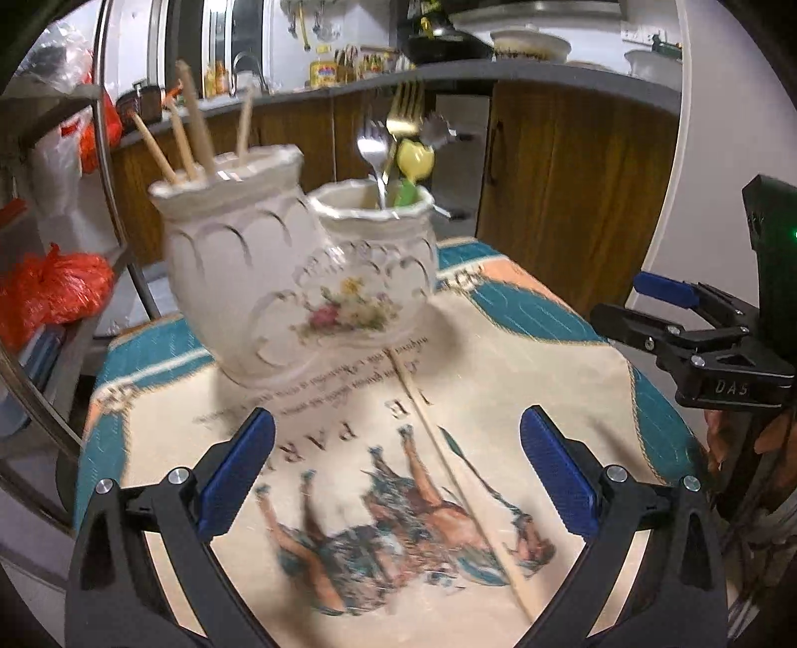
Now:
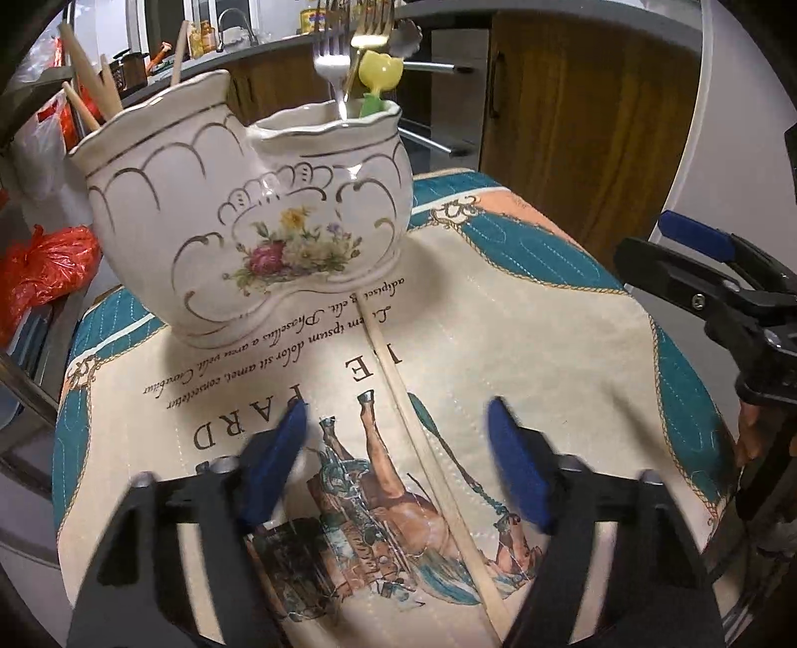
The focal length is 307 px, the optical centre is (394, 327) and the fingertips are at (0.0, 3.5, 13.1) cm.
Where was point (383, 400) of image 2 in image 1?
[419, 432]
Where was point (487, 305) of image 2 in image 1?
[496, 359]
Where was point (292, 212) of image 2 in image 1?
[350, 280]
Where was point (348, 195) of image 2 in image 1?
[396, 271]
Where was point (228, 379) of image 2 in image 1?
[283, 415]
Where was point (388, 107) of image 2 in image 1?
[424, 197]
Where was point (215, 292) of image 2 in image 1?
[280, 341]
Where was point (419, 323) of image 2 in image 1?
[444, 373]
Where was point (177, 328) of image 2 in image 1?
[233, 369]
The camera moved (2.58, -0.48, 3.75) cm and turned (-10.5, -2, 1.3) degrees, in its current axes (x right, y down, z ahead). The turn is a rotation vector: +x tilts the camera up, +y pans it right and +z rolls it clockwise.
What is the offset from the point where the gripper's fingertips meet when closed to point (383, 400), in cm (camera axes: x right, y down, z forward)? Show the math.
In image 1: (419, 432)
Lens distortion: small
Corrected for the turn = (419, 432) rotated by (10.5, 2, -1.3) degrees = (430, 372)
Disparity in x = 430 - 383 = 47 px
Pixels from centre = 430 - 394 = 36 px
Depth = (focal length * move right - pixels from centre * move ahead) / disparity = (307 * 2.58 - 36 * 3.75) / 47 = (792.06 - 135) / 47 = 657.06 / 47 = 14.0 cm
Right of the camera = (x - centre x) * depth / focal length = (383 - 394) * 14.0 / 307 = -0.5 cm
Down from the camera = (y - centre y) * depth / focal length = (400 - 327) * 14.0 / 307 = 3.3 cm
Offset = (right, down, depth) - fingertips = (-0.5, 3.3, 14.0) - (0.0, 3.5, 13.1) = (-0.5, -0.2, 0.9) cm
If I closed now, would that point be between the fingertips? maybe
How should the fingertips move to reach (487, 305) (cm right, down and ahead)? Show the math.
In image 1: (496, 359)
Lens distortion: too large to triangulate
Depth by eye ≈ 16.8 cm
Right of the camera ≈ 5.3 cm
Down from the camera ≈ -1.2 cm
Offset = (right, down, depth) - fingertips = (5.3, -1.2, 16.8) - (0.0, 3.5, 13.1) = (5.3, -4.7, 3.7) cm
If I closed now, would that point be between the fingertips? no
